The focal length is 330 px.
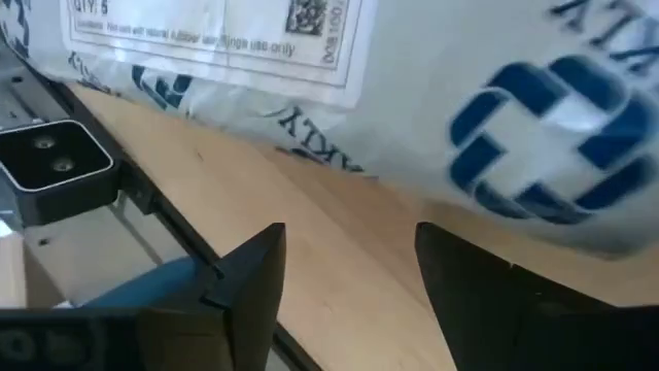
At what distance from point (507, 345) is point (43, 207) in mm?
206

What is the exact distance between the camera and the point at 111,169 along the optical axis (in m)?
0.183

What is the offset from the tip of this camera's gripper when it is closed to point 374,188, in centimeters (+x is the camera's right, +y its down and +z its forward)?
(0.5, -1.8, 0.3)

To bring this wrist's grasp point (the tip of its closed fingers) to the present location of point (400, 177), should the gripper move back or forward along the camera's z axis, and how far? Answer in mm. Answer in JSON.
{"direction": "back", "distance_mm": 50}

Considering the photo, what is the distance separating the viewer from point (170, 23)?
0.073m

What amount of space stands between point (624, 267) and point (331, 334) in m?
0.105

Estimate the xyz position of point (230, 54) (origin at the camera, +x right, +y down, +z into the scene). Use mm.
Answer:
(-20, -26, 66)

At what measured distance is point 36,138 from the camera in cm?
17.7

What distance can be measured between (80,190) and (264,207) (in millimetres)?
109

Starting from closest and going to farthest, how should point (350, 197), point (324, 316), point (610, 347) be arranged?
point (610, 347), point (350, 197), point (324, 316)

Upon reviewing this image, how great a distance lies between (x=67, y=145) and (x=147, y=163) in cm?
4.5

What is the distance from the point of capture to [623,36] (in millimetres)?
38

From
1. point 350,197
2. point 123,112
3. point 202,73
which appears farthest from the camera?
point 123,112

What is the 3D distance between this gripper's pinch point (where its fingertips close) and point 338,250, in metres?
0.021

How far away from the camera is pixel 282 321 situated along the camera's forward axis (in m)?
0.159

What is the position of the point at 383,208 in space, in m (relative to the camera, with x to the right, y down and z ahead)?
(0.018, 0.008, 0.112)

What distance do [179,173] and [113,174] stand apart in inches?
1.85

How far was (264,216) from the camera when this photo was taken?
14.4cm

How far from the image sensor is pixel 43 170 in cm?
16.8

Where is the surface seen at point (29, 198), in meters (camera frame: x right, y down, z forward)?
(-0.144, 0.006, 0.159)

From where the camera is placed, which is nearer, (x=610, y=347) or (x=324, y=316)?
(x=610, y=347)

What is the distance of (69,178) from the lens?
17.1 cm

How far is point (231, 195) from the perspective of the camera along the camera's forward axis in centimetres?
15.2

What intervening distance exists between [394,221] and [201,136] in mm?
96

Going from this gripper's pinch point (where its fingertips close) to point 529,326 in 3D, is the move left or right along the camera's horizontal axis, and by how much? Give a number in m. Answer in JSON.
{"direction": "right", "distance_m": 0.025}

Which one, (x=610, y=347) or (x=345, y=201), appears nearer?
(x=610, y=347)

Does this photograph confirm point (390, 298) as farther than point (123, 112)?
No
